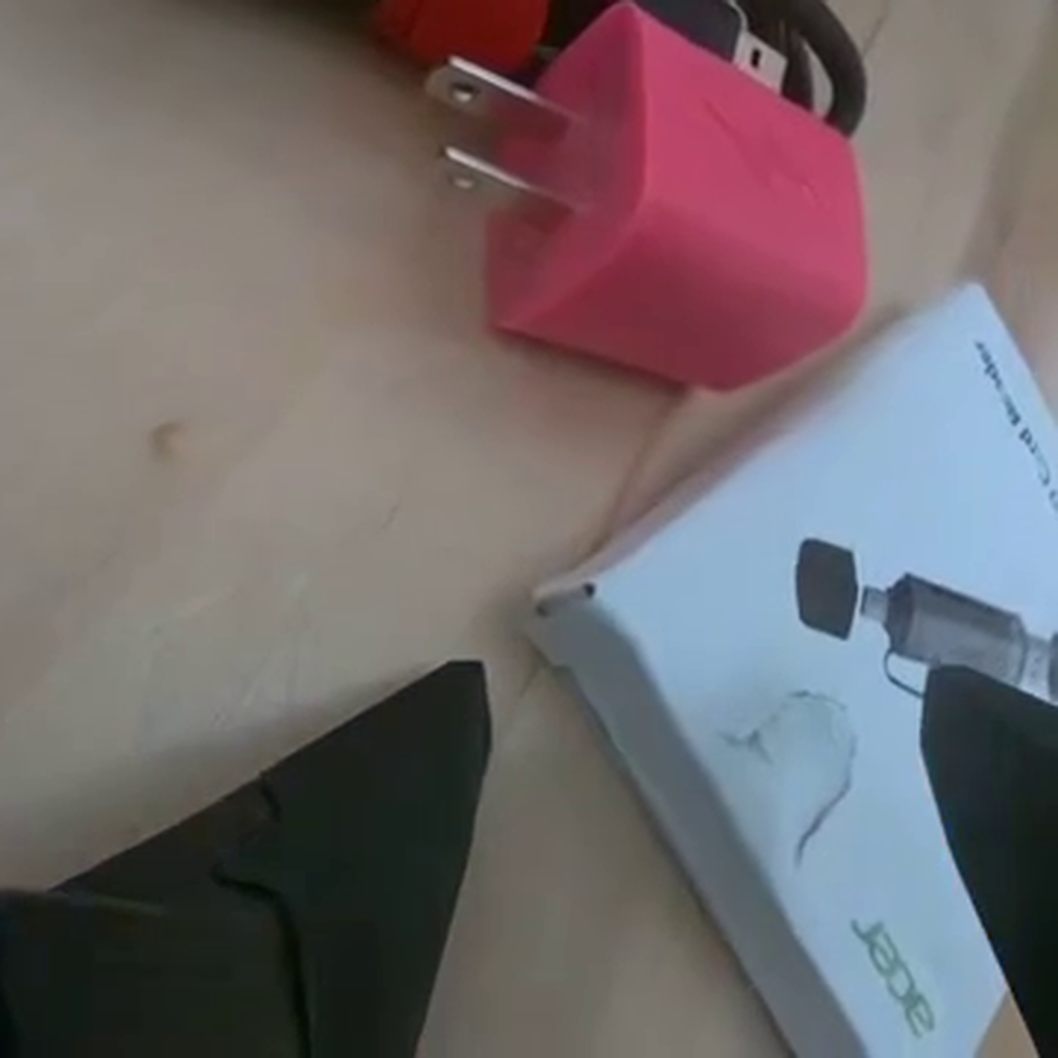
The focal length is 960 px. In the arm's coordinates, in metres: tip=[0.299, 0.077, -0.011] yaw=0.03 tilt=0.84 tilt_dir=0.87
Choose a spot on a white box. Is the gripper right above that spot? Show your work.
White box: pixel (874, 750)
Spot straight below the gripper: (707, 698)
Offset right in the image ≈ 0.025 m
Offset up in the image ≈ -0.006 m
Image right, in the arm's axes = (cos(yaw), sin(yaw)) = (cos(0.03), sin(0.03)) = (1.000, 0.030)
Image up, in the arm's axes = (-sin(yaw), cos(yaw)) = (-0.030, 1.000)
Move = offset right × image right + offset up × image up = 0.025 × (1.000, 0.030) + (-0.006) × (-0.030, 1.000) = (0.025, -0.005) m
Goal = tip + move = (0.299, 0.077) + (0.025, -0.005) = (0.324, 0.072) m
Distance to move = √(0.025² + (-0.005)²) = 0.025 m
Lined up (within 0.02 m)? 0.025 ≥ 0.02, so no
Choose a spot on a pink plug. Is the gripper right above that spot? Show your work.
Pink plug: pixel (671, 207)
Spot straight below the gripper: (707, 698)
Offset right in the image ≈ -0.019 m
Offset up in the image ≈ 0.048 m
Image right, in the arm's axes = (cos(yaw), sin(yaw)) = (cos(0.03), sin(0.03)) = (1.000, 0.030)
Image up, in the arm's axes = (-sin(yaw), cos(yaw)) = (-0.030, 1.000)
Move = offset right × image right + offset up × image up = -0.019 × (1.000, 0.030) + 0.048 × (-0.030, 1.000) = (-0.020, 0.047) m
Goal = tip + move = (0.299, 0.077) + (-0.020, 0.047) = (0.279, 0.124) m
Distance to move = √((-0.020)² + 0.047²) = 0.051 m
Lined up (within 0.02 m)? 0.051 ≥ 0.02, so no
